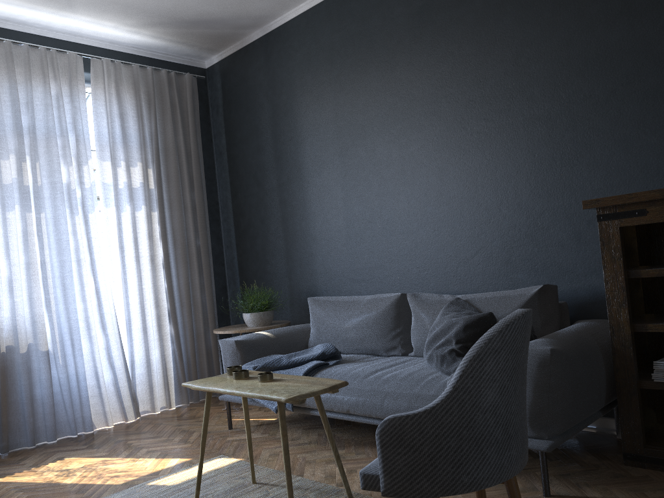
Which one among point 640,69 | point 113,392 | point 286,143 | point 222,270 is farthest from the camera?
point 222,270

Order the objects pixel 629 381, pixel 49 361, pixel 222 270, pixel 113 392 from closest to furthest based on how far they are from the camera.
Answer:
1. pixel 629 381
2. pixel 49 361
3. pixel 113 392
4. pixel 222 270

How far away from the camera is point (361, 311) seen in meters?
3.64

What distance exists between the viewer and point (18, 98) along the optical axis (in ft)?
13.0

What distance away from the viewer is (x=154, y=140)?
4666 mm

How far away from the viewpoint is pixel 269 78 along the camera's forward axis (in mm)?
4699

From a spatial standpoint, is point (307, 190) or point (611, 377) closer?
point (611, 377)

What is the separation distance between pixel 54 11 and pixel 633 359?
4.25m

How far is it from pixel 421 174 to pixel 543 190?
32.6 inches

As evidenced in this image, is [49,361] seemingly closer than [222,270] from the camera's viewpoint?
Yes

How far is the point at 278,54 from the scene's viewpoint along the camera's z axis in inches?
181

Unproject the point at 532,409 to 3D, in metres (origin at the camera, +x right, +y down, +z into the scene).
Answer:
(0.79, 0.60, 2.28)

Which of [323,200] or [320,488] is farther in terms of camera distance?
[323,200]

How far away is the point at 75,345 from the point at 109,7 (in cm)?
242

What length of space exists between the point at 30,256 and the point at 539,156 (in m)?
3.33

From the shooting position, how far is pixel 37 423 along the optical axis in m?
3.91

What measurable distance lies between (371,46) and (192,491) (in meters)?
2.97

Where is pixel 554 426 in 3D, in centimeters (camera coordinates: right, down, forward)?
(89, 67, 229)

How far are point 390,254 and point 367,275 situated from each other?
0.85 ft

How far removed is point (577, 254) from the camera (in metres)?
3.02

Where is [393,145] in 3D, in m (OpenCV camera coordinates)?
(0.41, -0.75, 3.84)

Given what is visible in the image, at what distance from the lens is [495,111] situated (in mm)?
3302

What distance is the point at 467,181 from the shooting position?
136 inches
